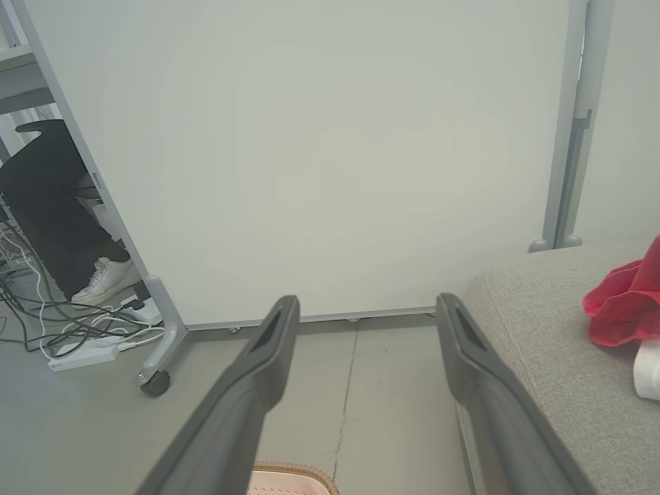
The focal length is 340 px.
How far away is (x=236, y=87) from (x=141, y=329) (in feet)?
2.81

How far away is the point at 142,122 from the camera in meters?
0.75

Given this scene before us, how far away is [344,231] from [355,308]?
0.23m

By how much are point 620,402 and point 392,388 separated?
1.812 ft

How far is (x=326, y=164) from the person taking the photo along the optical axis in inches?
29.01

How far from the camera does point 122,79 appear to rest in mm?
715

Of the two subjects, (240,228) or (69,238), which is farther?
(69,238)

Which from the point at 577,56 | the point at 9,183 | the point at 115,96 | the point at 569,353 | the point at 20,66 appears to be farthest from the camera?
the point at 9,183

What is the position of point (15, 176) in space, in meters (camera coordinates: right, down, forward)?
(-1.058, -0.238, 1.223)

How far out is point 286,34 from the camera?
2.108 feet

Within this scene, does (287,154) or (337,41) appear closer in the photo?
(337,41)

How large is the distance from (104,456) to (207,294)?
41.7cm

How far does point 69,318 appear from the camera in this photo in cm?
125.8

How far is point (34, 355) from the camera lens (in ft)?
3.75

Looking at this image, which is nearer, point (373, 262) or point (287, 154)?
point (287, 154)

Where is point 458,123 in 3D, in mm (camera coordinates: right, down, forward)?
(257, -247, 666)

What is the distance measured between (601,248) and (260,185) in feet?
2.13

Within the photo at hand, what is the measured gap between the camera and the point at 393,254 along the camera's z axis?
808mm

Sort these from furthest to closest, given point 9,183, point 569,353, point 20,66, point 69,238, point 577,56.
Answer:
1. point 69,238
2. point 9,183
3. point 20,66
4. point 577,56
5. point 569,353

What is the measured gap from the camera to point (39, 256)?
4.214 feet

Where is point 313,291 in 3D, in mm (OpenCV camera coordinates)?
(-41, 118, 885)

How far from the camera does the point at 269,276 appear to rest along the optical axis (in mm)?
880

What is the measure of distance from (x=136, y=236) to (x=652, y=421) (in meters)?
0.99
